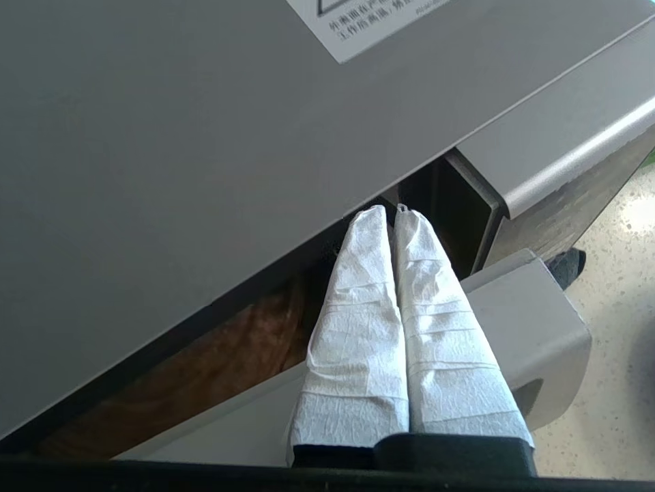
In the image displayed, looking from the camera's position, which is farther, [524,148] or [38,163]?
[38,163]

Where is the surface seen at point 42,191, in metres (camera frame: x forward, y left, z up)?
(0.169, 0.107, 0.020)

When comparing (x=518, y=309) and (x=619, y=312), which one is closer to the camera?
(x=518, y=309)

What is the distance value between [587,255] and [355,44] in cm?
33.2

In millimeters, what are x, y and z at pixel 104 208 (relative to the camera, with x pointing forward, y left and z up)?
(161, 80, 13)

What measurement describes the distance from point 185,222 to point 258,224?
0.03m

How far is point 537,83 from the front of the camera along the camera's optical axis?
0.463ft

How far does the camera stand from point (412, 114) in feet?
0.48

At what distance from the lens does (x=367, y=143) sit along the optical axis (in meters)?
0.15

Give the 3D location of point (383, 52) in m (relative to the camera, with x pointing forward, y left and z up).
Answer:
(0.159, -0.020, 0.070)

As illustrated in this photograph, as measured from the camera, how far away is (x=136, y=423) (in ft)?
1.20

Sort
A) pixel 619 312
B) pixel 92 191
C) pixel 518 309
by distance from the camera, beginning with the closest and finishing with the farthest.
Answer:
pixel 518 309 → pixel 92 191 → pixel 619 312

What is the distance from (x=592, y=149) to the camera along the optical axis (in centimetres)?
13.1

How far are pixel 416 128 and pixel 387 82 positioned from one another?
0.02 m

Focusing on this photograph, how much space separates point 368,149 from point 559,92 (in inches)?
2.52

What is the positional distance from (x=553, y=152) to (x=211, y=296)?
0.378 feet

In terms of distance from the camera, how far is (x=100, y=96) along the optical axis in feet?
0.59

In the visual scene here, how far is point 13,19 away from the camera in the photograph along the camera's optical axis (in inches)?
8.16

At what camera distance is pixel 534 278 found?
0.418 ft

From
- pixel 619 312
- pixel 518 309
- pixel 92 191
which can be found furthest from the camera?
pixel 619 312

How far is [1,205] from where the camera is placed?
171mm

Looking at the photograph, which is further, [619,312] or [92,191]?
[619,312]

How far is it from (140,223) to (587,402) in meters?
0.36
